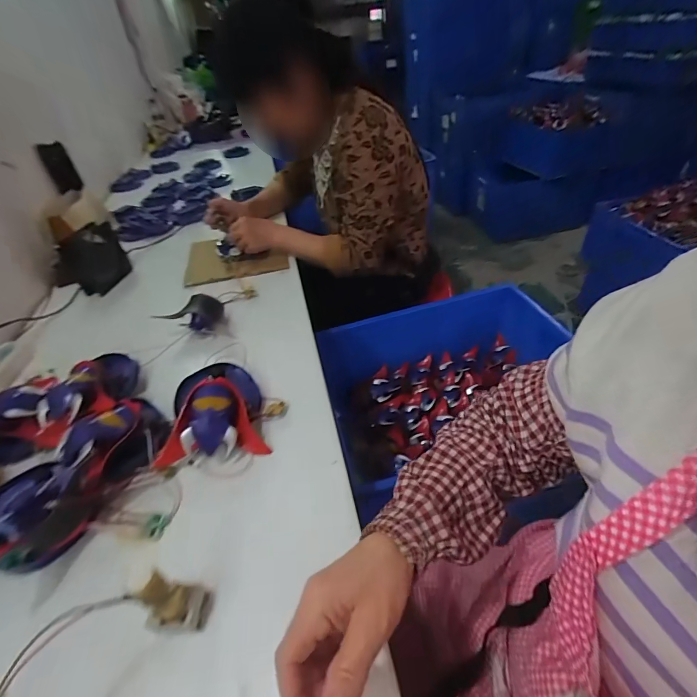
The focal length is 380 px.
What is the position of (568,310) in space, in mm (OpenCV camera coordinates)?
(979, -168, 1673)

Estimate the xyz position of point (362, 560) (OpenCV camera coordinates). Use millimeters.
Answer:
(10, 152, 269)

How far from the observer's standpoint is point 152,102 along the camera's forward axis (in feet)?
6.35

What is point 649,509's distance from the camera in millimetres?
204

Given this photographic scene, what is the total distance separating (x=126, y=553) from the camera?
39.3cm

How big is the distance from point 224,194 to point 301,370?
3.081ft

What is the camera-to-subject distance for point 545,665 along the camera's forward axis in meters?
0.31

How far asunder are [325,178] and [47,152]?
2.370 feet

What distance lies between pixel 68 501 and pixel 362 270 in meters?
0.64

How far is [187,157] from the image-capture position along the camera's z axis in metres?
1.47

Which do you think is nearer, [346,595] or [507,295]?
[346,595]

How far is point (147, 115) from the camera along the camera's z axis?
195.2cm

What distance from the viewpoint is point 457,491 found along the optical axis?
32.8cm

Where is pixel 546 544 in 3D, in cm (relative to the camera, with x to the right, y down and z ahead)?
(23.1, 22.9, 43.9)

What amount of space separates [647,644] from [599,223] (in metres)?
1.69

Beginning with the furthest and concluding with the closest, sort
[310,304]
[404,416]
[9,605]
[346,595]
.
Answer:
[310,304] → [404,416] → [9,605] → [346,595]

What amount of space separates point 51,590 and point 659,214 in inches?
69.46

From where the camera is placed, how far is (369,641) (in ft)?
0.79

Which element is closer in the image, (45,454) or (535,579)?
(535,579)

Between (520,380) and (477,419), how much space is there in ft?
0.19

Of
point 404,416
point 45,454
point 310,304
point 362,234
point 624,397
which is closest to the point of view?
point 624,397

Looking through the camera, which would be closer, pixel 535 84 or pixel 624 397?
pixel 624 397

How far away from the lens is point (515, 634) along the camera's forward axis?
380 millimetres
